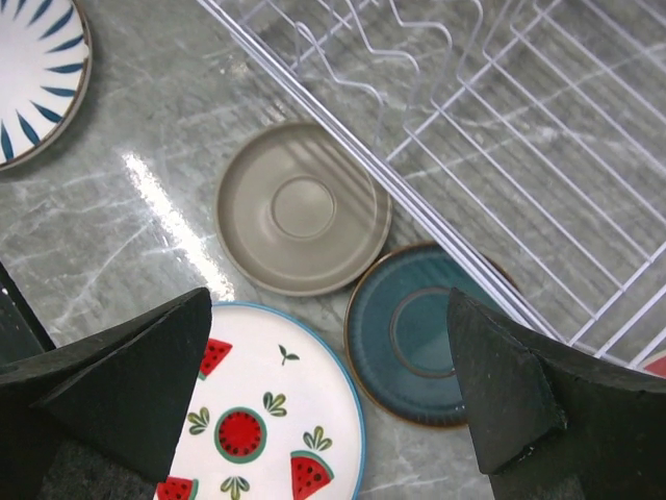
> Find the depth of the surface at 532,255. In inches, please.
12.8 inches
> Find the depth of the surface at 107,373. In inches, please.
3.3 inches
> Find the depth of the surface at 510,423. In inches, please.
3.6 inches
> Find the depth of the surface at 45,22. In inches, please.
14.4 inches
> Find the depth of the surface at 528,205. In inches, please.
13.1 inches
